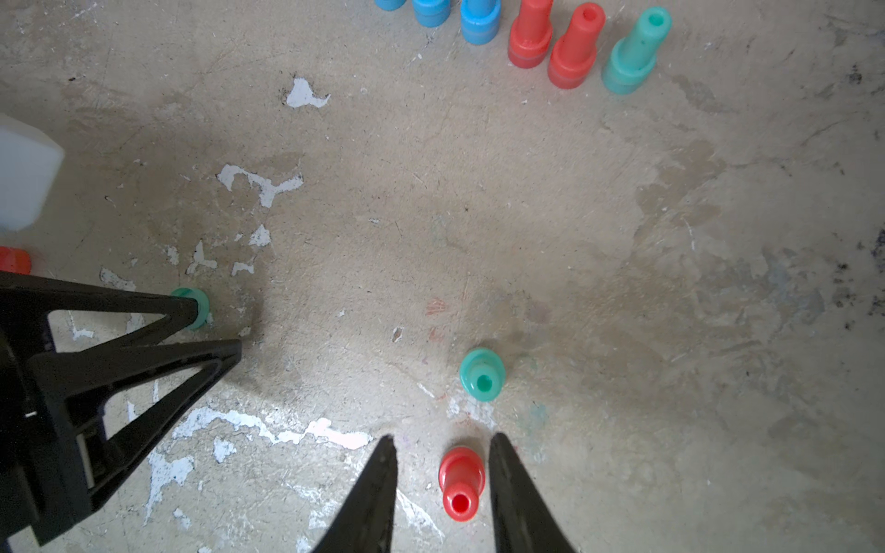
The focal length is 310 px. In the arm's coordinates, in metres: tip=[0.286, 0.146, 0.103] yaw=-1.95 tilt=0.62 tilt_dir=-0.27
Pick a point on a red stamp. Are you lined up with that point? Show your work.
Red stamp: pixel (460, 484)
Going straight down, the gripper lands at: (454, 391)
Offset right in the image ≈ 0.004 m
Offset up in the image ≈ -0.035 m
Image right, in the arm's axes = (cos(yaw), sin(yaw)) = (cos(-1.95), sin(-1.95)) = (-0.370, -0.929)
Image up, in the arm's axes = (-sin(yaw), cos(yaw)) = (0.929, -0.370)
Move = offset right × image right + offset up × image up = 0.004 × (-0.370, -0.929) + (-0.035) × (0.929, -0.370) = (-0.034, 0.009) m
Goal = tip + move = (0.286, 0.146) + (-0.034, 0.009) = (0.252, 0.155) m
Length of the move = √((-0.034)² + 0.009²) = 0.035 m
Lined up (within 0.02 m)? 0.035 ≥ 0.02, so no
